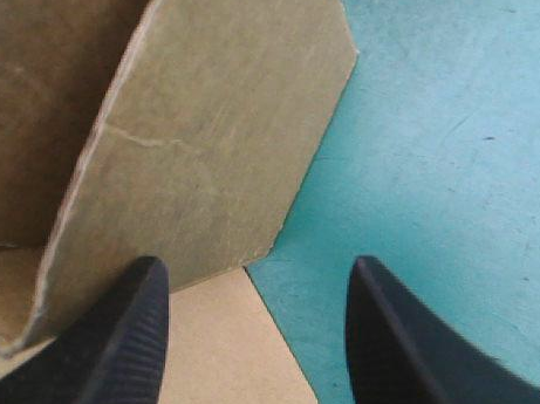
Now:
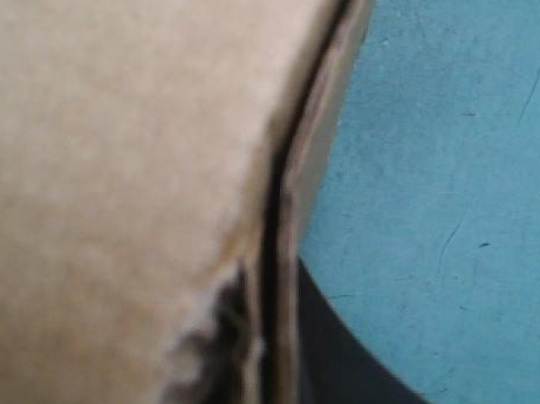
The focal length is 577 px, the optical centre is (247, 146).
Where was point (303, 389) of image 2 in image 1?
on the gripper
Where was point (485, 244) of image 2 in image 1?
[490, 137]
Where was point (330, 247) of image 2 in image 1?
[341, 117]
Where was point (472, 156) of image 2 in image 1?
[502, 52]
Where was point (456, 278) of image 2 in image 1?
[452, 163]
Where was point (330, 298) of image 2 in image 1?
[331, 160]
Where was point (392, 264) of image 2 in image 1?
[395, 141]
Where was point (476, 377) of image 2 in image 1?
[446, 252]
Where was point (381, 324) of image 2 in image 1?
[371, 191]
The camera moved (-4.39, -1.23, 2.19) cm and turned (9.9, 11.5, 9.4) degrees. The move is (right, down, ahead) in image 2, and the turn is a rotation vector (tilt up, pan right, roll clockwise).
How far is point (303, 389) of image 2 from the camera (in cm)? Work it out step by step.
Match in image 1: it moves with the camera, so can't triangulate
Depth by eye ≈ 7.4 cm
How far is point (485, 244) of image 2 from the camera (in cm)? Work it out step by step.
Match in image 1: (490, 137)
Lens distortion: small
Corrected for the turn = (490, 137) rotated by (-9.9, -11.5, -9.4) degrees = (368, 206)
Disparity in x = 368 − 485 = -117 px
Pixels from centre = 368 − 247 = 121 px
Depth = (focal length × move right − pixels from centre × move ahead) / disparity = (577 × (-4.39) − 121 × 2.19) / (-117) = (-2533.03 − 264.99) / (-117) = -2798.02 / (-117) = 23.9 cm
